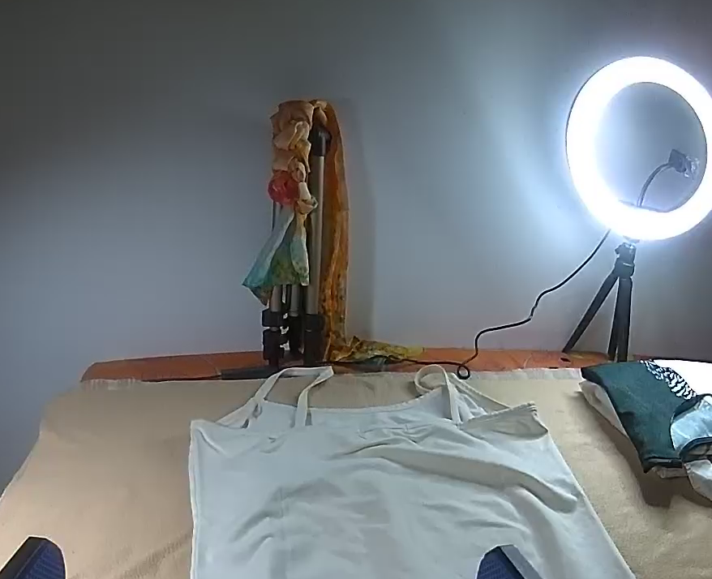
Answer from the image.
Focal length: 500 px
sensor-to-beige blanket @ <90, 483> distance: 16 inches.
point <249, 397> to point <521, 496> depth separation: 6 inches.
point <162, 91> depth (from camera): 23 inches.
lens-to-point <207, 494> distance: 16 inches.
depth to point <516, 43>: 26 inches.
